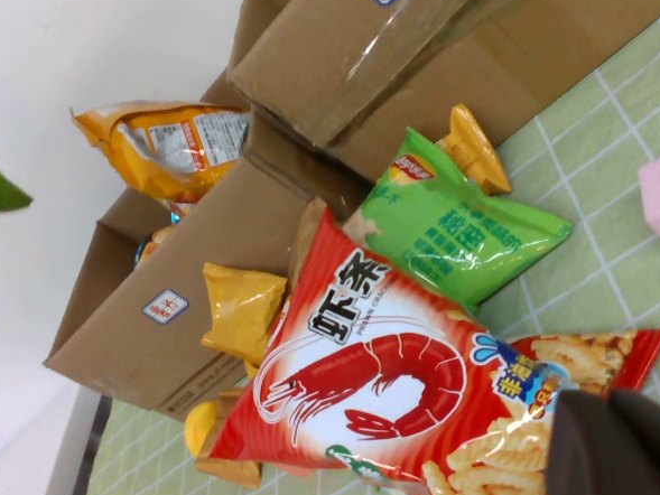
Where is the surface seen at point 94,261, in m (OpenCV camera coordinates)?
(-0.249, 0.015, 0.722)

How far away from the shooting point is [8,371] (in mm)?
912

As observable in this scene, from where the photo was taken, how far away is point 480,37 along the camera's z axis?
0.448 m

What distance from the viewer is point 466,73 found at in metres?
0.467

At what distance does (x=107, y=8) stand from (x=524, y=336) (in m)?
0.488

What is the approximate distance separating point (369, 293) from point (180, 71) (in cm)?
41.5

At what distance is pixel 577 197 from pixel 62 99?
1.680 feet

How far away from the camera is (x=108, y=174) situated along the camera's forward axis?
745 millimetres

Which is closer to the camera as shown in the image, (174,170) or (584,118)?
(584,118)

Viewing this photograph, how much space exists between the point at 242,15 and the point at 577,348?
1.198 feet

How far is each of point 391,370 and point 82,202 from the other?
536mm

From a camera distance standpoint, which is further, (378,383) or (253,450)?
(253,450)

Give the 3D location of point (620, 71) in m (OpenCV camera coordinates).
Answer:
(0.193, -0.117, 0.457)

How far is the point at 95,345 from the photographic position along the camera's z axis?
57.3 centimetres

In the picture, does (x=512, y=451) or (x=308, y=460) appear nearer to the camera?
(x=512, y=451)

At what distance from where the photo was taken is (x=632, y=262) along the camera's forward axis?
1.212 feet

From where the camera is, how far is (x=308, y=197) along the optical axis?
19.71 inches

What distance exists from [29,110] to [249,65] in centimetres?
34.0

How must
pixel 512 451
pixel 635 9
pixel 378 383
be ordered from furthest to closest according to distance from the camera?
1. pixel 635 9
2. pixel 378 383
3. pixel 512 451

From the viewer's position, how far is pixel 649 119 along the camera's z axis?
16.32 inches

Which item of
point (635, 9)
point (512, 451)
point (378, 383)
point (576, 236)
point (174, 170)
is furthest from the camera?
point (174, 170)

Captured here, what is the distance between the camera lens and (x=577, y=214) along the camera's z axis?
41.8cm

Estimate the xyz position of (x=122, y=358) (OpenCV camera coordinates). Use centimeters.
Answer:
(-17.9, 9.6, 58.8)
